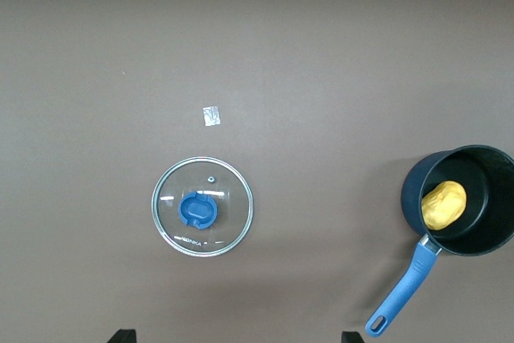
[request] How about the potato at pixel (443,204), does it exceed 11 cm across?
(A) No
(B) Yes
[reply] (A)
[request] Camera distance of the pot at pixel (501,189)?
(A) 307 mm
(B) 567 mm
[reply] (B)
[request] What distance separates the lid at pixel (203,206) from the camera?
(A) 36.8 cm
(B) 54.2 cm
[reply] (B)
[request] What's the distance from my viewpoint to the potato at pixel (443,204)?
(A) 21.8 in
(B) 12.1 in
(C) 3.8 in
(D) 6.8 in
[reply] (A)
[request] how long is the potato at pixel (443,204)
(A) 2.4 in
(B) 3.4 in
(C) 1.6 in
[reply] (B)
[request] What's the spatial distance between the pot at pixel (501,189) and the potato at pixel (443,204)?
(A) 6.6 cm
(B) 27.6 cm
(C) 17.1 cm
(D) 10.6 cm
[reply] (D)
